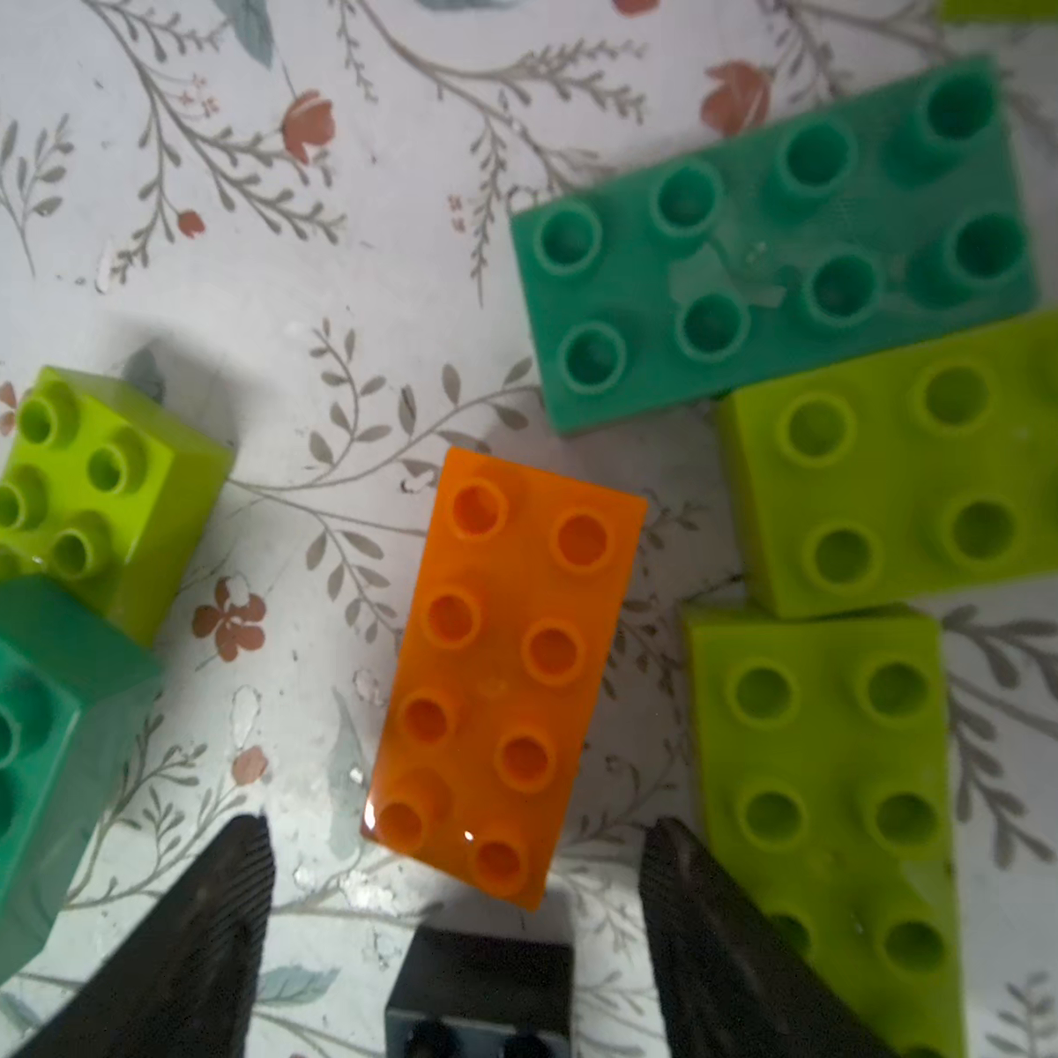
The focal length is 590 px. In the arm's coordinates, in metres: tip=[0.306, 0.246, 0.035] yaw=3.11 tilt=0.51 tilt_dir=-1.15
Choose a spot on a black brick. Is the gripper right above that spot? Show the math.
Black brick: pixel (483, 993)
Going straight down, the gripper lands at: (459, 855)
Error right in the picture ≈ 0.003 m
Error up in the picture ≈ -0.027 m
Picture right, in the arm's axes = (cos(yaw), sin(yaw)) = (cos(3.11), sin(3.11)) = (-1.000, 0.032)
Picture up, in the arm's axes = (-sin(yaw), cos(yaw)) = (-0.032, -1.000)
Move = error right × picture right + error up × picture up = 0.003 × (-1.000, 0.032) + (-0.027) × (-0.032, -1.000) = (-0.002, 0.027) m
Target = tip + move = (0.306, 0.246) + (-0.002, 0.027) = (0.304, 0.273) m
Distance to move = √((-0.002)² + 0.027²) = 0.027 m
Lined up (within 0.02 m)? 0.027 ≥ 0.02, so no
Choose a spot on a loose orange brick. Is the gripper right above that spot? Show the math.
Loose orange brick: pixel (510, 678)
Going straight down, the gripper lands at: (459, 855)
Error right in the picture ≈ 0.008 m
Error up in the picture ≈ 0.027 m
Picture right, in the arm's axes = (cos(yaw), sin(yaw)) = (cos(3.11), sin(3.11)) = (-1.000, 0.032)
Picture up, in the arm's axes = (-sin(yaw), cos(yaw)) = (-0.032, -1.000)
Move = error right × picture right + error up × picture up = 0.008 × (-1.000, 0.032) + 0.027 × (-0.032, -1.000) = (-0.009, -0.027) m
Target = tip + move = (0.306, 0.246) + (-0.009, -0.027) = (0.297, 0.219) m
Distance to move = √((-0.009)² + (-0.027)²) = 0.028 m
Lined up (within 0.02 m)? 0.028 ≥ 0.02, so no
